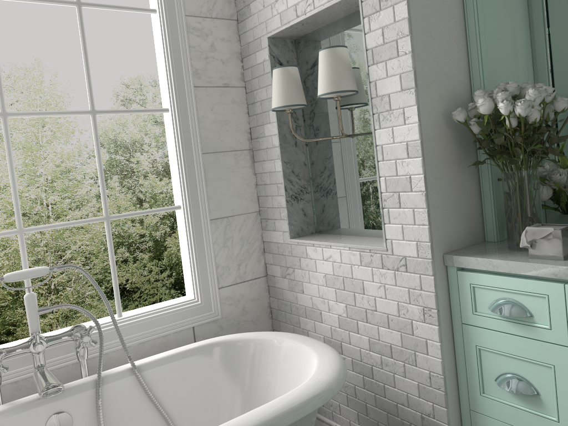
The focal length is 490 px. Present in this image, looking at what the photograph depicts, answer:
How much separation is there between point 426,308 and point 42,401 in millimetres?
1573

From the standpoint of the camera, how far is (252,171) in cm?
287

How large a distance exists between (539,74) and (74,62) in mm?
6591

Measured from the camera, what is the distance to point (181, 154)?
2.61m

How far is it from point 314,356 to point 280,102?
1190 millimetres

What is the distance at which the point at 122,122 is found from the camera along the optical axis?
24.7ft

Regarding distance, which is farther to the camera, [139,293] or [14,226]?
[139,293]

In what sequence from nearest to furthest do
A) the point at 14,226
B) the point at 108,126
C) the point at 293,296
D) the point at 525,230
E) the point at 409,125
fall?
the point at 525,230 → the point at 409,125 → the point at 293,296 → the point at 14,226 → the point at 108,126

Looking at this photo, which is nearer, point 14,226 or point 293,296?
point 293,296

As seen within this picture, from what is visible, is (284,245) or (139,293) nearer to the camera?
(284,245)

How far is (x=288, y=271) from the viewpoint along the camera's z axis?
273 cm

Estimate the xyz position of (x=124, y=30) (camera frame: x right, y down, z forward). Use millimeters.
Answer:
(-2458, -2490, 7575)

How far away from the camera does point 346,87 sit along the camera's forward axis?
6.90ft

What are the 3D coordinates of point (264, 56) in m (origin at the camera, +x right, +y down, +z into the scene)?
(-0.11, -0.73, 2.66)

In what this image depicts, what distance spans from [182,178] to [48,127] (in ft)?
17.0

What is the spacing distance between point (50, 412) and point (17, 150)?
222 inches

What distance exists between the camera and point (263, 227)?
2.88 meters

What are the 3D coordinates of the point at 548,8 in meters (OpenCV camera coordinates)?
(1.19, -0.83, 2.21)

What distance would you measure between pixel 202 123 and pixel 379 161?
107 cm

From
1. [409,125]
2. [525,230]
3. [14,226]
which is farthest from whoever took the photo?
[14,226]

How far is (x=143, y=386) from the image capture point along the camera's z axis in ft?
7.08

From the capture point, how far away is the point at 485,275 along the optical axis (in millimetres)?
1826

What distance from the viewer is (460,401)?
199 cm
